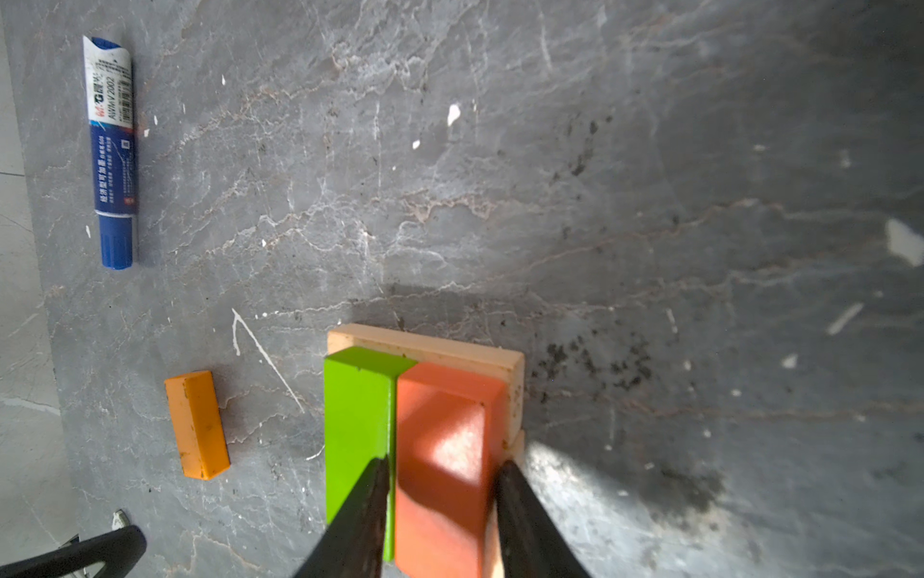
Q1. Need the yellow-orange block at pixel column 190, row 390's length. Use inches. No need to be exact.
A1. ~2 in

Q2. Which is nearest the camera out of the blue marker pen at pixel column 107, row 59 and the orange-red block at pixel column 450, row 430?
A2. the orange-red block

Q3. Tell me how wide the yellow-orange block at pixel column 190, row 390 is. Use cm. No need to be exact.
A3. ~3 cm

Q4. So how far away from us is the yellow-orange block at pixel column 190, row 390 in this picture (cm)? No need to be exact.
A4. ~19 cm

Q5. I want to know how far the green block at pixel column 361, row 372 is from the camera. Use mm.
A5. ~101 mm

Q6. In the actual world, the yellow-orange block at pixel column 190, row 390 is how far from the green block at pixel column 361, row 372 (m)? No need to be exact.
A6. ~0.15 m

